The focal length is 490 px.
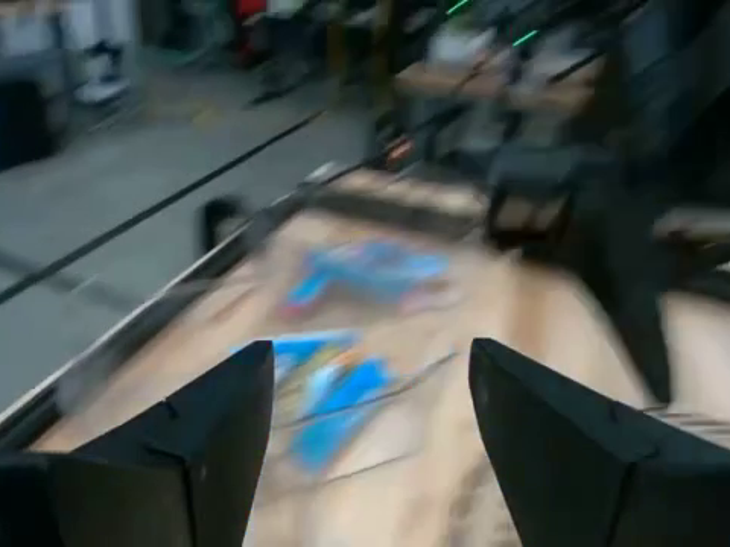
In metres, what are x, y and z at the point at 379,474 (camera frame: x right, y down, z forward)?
(0.010, 0.150, 0.365)

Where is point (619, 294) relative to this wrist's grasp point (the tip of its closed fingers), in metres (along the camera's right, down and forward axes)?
(0.100, -0.012, 0.094)

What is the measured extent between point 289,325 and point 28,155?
124.32 inches

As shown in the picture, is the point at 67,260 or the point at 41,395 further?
the point at 67,260

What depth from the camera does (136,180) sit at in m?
2.801

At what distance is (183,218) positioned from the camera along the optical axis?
244.7 cm

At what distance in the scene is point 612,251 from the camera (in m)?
0.202

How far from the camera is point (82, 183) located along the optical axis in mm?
2708

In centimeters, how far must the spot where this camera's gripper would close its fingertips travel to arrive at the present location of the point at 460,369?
38.4

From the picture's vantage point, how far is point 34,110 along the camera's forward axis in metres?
2.792

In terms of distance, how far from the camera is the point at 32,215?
231.9cm

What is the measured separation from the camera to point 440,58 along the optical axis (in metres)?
2.044

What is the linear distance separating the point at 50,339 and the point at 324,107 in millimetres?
3377

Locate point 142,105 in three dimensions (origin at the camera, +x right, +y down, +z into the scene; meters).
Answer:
(-1.908, -1.438, 4.082)

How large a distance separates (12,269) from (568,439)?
7.760 feet

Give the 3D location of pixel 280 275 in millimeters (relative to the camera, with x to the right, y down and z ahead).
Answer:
(-101, 3, 581)

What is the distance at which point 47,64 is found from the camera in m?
3.161

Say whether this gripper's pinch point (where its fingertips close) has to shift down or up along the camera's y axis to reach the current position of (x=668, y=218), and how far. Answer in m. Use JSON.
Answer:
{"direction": "up", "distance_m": 0.041}

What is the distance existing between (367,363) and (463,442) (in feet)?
0.328

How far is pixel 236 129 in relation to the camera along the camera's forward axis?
12.170ft

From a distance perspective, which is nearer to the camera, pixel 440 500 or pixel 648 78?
pixel 648 78

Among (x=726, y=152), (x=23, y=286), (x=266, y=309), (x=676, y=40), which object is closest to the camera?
(x=726, y=152)

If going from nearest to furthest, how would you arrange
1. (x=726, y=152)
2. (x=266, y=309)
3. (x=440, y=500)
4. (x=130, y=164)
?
(x=726, y=152), (x=440, y=500), (x=266, y=309), (x=130, y=164)

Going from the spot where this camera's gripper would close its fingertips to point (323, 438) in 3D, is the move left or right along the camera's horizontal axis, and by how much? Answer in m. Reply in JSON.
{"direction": "left", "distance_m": 0.034}

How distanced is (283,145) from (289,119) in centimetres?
62.4

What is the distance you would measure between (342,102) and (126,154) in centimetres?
212.0

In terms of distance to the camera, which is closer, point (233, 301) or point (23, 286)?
point (233, 301)
